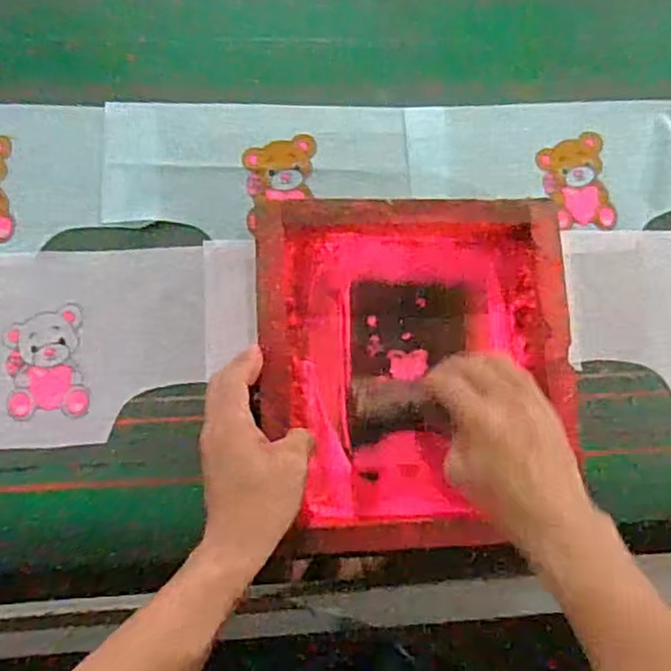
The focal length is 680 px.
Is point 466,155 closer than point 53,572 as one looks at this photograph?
No

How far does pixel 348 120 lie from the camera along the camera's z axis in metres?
0.583

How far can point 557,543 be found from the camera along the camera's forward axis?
41.9 cm

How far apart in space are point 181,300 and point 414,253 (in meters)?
0.195

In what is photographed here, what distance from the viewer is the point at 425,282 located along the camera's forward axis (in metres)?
0.567

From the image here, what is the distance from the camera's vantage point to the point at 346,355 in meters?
0.556

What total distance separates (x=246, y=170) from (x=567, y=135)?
0.282 metres

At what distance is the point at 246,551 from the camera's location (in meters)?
0.438

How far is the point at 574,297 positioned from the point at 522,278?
6.6 cm

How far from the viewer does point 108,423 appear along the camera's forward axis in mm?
539

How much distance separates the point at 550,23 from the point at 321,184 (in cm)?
48.3

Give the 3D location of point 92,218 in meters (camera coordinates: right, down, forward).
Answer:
(-0.201, -0.097, 0.566)

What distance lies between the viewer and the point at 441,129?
23.33 inches

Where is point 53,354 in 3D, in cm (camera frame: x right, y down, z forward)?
(-22.4, 1.5, 54.3)

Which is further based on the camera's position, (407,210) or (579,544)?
(407,210)

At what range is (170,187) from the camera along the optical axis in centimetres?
56.6

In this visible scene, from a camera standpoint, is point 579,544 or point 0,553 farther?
point 0,553

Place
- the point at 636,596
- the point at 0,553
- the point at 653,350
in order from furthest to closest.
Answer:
the point at 653,350
the point at 0,553
the point at 636,596

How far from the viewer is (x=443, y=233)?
1.824 ft

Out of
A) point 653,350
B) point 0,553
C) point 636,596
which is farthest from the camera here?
point 653,350

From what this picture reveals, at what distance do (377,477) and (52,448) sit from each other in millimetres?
253

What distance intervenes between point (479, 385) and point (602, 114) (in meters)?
0.312

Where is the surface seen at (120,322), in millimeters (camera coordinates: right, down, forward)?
(-174, -11, 553)
